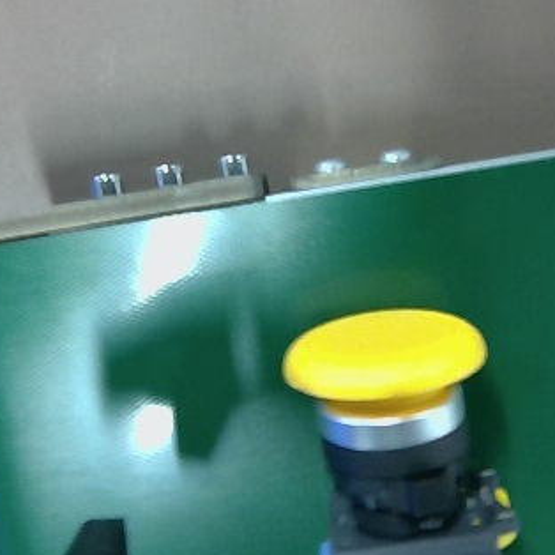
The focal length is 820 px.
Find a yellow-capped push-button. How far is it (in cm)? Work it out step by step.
Pixel: (402, 357)
Edge pixels: (285, 376), (485, 345)
Size in the image = sqrt((485 - 285)^2 + (376 - 345)^2) = 202 px
True size: about 4.3 cm
Distance = focal length * true size / size in the image = 820 * 4.3 / 202 = 17.5 cm
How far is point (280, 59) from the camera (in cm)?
24.3
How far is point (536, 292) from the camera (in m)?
0.180
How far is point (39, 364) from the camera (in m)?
0.181
